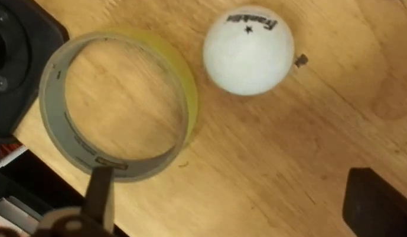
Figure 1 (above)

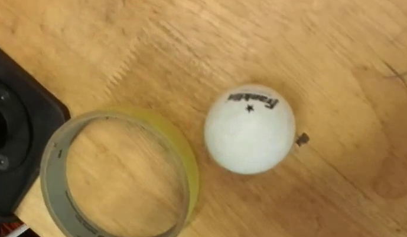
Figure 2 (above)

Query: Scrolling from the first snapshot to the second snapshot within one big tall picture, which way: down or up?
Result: Up
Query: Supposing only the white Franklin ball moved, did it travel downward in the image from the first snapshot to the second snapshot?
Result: Yes
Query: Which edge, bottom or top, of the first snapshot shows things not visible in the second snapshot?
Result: Bottom
